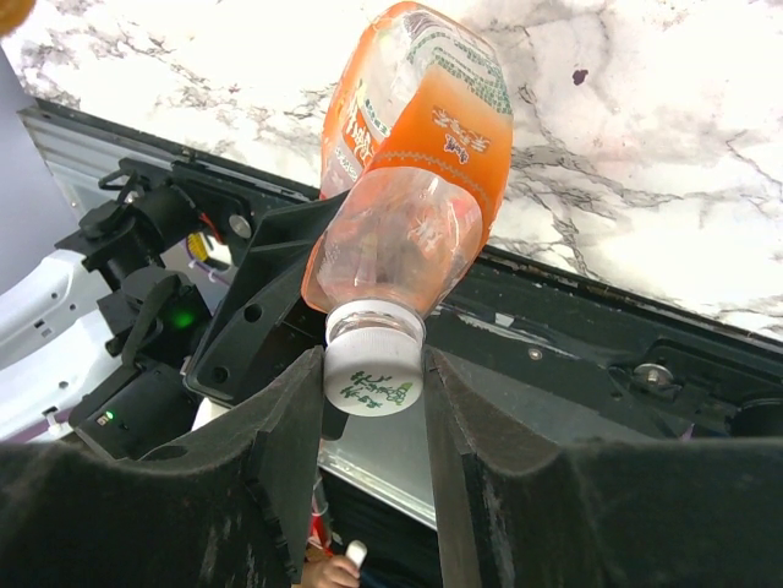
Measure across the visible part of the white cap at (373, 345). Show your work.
True span ≈ 3.5 cm
Edges: (372, 416), (375, 301)
Apparent span = sqrt((375 - 372)^2 + (416 - 301)^2) = 115 px
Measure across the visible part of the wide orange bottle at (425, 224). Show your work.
True span ≈ 4.9 cm
Edges: (349, 196), (482, 245)
Apparent span = sqrt((482 - 349)^2 + (245 - 196)^2) = 142 px
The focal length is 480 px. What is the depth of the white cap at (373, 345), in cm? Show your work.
Depth = focal length * true span / apparent span = 480 * 3.5 / 115 = 14.6 cm
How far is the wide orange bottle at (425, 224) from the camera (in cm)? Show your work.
Depth = focal length * true span / apparent span = 480 * 4.9 / 142 = 16.6 cm
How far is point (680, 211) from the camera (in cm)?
30.0
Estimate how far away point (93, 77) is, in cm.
51.1
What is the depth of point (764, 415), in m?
0.327
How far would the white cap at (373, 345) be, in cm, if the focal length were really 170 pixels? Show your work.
Depth = focal length * true span / apparent span = 170 * 3.5 / 115 = 5.2 cm
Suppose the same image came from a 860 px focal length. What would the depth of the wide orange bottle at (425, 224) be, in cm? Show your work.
Depth = focal length * true span / apparent span = 860 * 4.9 / 142 = 29.7 cm
